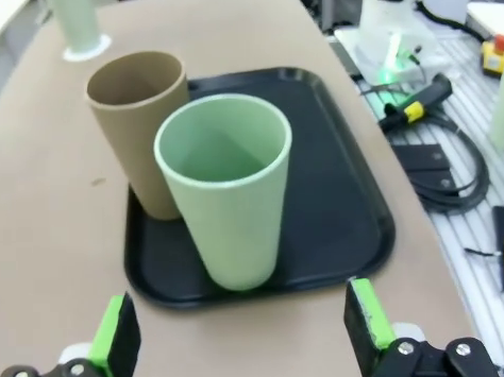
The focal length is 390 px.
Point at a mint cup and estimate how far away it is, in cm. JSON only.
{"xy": [231, 192], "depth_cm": 21.7}
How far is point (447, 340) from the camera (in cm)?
27.1
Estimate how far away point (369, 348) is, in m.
0.100
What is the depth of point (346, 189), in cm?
39.9
